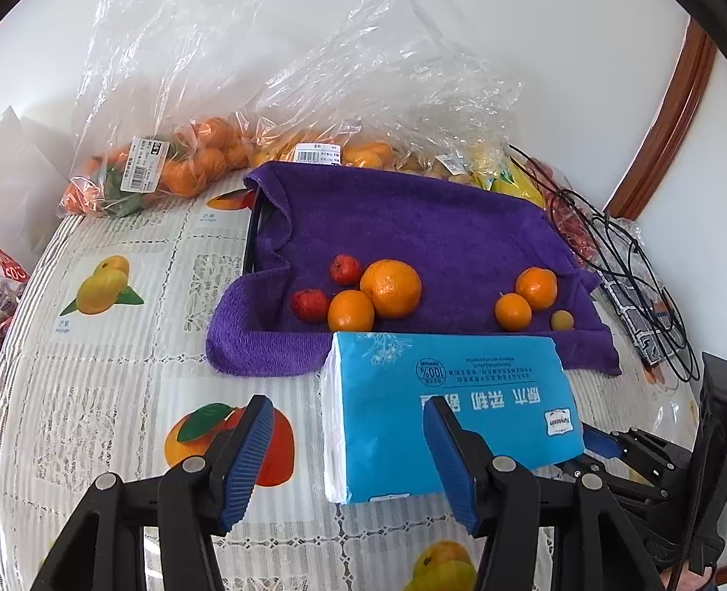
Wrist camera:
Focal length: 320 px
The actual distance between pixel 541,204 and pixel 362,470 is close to 16.3 in.
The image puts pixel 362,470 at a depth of 4.8 in.
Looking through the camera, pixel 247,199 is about 12.2 in away.
